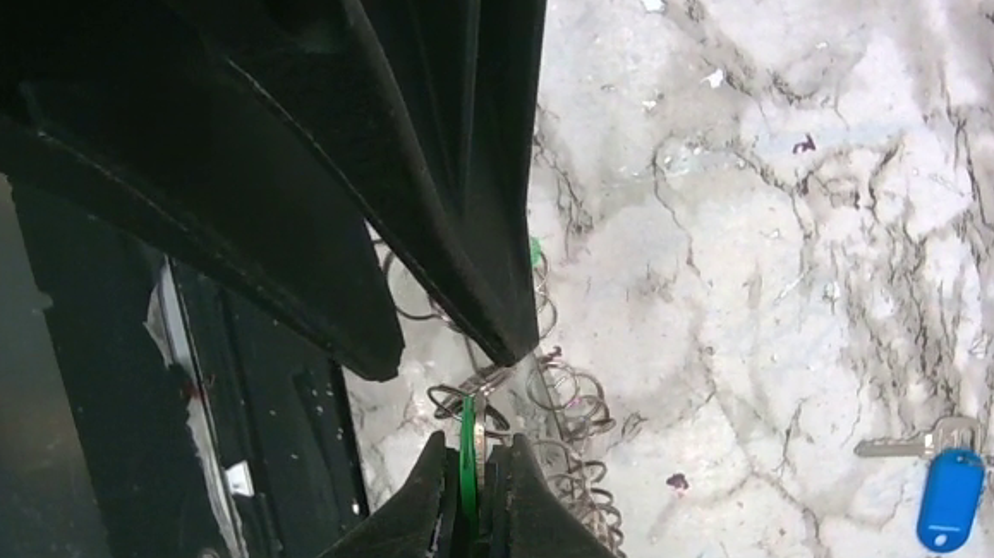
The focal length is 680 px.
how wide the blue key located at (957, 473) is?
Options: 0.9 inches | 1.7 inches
0.9 inches
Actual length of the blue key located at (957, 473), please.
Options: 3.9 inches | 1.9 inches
1.9 inches
